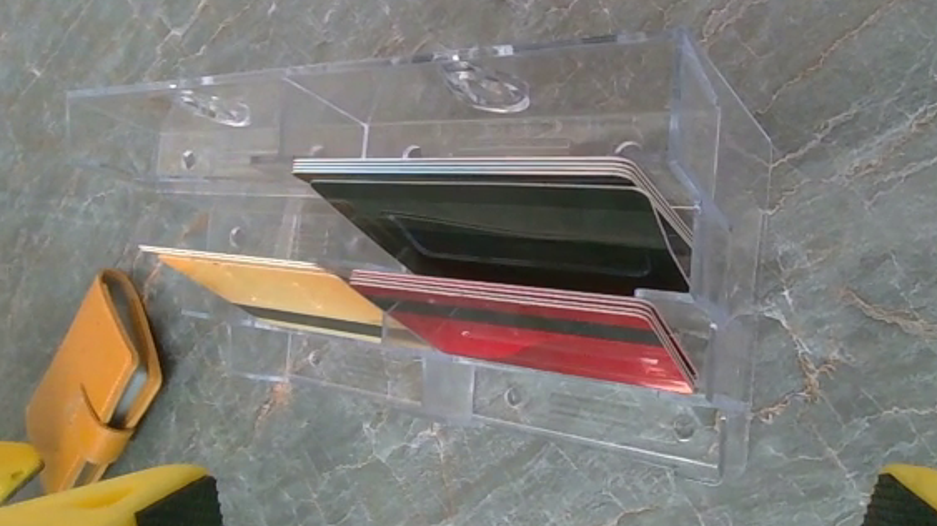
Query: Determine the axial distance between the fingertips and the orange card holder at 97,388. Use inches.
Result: 7.4 in
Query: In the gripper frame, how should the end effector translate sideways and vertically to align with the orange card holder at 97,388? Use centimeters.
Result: 21.9 cm left, then 12.9 cm down
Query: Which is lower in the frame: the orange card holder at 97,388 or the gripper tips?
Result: the gripper tips
